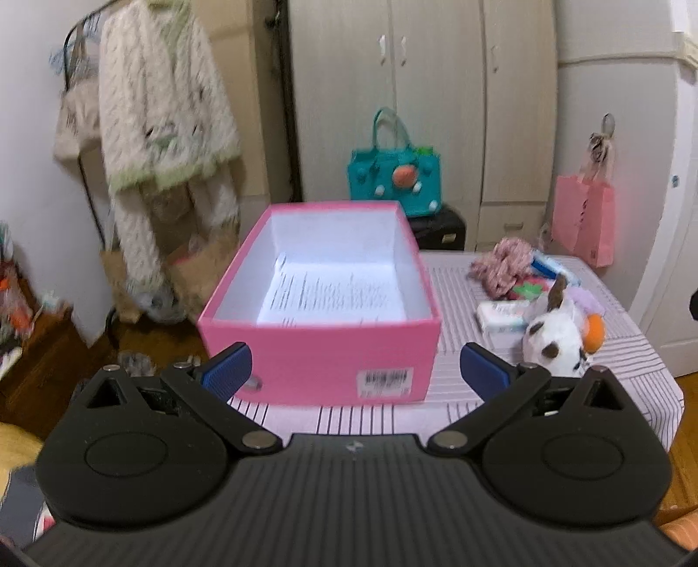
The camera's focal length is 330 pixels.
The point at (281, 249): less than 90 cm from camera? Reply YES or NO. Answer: YES
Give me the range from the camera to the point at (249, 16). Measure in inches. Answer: Approx. 36.6 in
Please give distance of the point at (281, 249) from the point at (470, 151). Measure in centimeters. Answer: Approx. 93.8 cm
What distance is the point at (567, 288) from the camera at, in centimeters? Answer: Approx. 39.7 cm
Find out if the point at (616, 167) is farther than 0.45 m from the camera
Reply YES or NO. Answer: YES
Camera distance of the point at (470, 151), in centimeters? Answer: Approx. 114.4 cm
